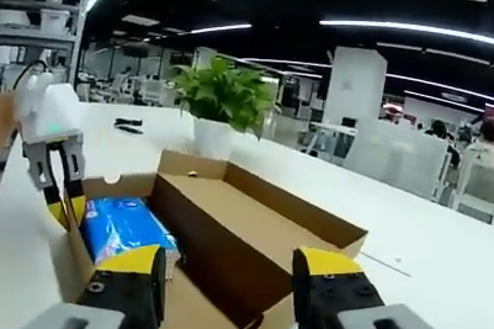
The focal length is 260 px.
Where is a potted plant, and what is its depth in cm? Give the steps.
Pixel: (226, 96)
Edges: (193, 115), (267, 88)
Apparent span = sqrt((267 - 193)^2 + (115 - 88)^2) = 79 px
True span ≈ 26.2 cm
Depth = focal length * true span / apparent span = 260 * 26.2 / 79 = 86.2 cm
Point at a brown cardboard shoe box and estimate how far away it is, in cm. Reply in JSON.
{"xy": [237, 226], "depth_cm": 29.3}
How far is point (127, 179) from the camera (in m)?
0.375
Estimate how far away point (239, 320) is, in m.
0.233
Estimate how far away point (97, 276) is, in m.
0.078
